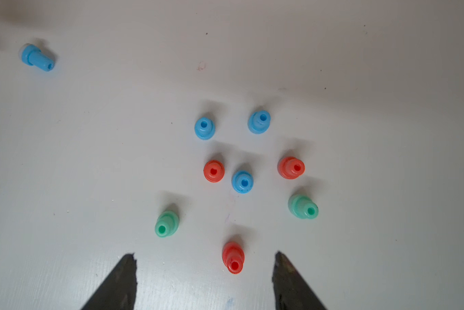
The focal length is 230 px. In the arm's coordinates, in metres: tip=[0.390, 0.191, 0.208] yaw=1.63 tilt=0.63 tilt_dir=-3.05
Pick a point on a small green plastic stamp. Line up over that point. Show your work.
Small green plastic stamp: pixel (166, 226)
Going straight down, the gripper lands at: (207, 210)
Gap right in the picture: about -0.045 m
Gap up in the picture: about -0.013 m
Picture right, in the arm's axes = (cos(yaw), sin(yaw)) = (cos(1.63), sin(1.63)) = (-0.059, 0.998)
Picture up, in the arm's axes = (-sin(yaw), cos(yaw)) = (-0.998, -0.059)
Move = gap right * picture right + gap up * picture up = -0.045 * (-0.059, 0.998) + (-0.013) * (-0.998, -0.059) = (0.016, -0.044) m
New position = tip + move = (0.390, 0.191) + (0.016, -0.044) = (0.406, 0.147) m
Distance to move = sqrt(0.016^2 + (-0.044)^2) = 0.047 m
Lined up to begin with (within 0.02 m)? 0.047 >= 0.02, so no
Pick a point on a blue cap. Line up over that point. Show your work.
Blue cap: pixel (259, 120)
Going straight down, the gripper lands at: (207, 210)
Gap right in the picture: about 0.060 m
Gap up in the picture: about 0.100 m
Picture right, in the arm's axes = (cos(yaw), sin(yaw)) = (cos(1.63), sin(1.63)) = (-0.059, 0.998)
Picture up, in the arm's axes = (-sin(yaw), cos(yaw)) = (-0.998, -0.059)
Move = gap right * picture right + gap up * picture up = 0.060 * (-0.059, 0.998) + 0.100 * (-0.998, -0.059) = (-0.103, 0.054) m
New position = tip + move = (0.390, 0.191) + (-0.103, 0.054) = (0.287, 0.245) m
Distance to move = sqrt((-0.103)^2 + 0.054^2) = 0.116 m
Lined up to begin with (within 0.02 m)? 0.116 >= 0.02, so no
